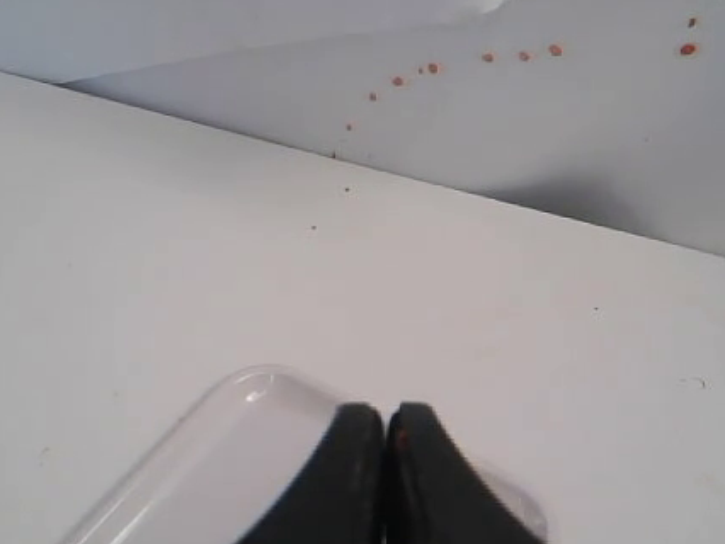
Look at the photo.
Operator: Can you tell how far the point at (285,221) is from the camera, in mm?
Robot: 621mm
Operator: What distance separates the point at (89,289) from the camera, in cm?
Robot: 55.1cm
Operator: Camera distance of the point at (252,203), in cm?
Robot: 63.8cm
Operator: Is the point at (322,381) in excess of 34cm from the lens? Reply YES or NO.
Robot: YES
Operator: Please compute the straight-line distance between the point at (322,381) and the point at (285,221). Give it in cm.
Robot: 16.5cm
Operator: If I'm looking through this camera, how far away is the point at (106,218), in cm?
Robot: 61.2cm
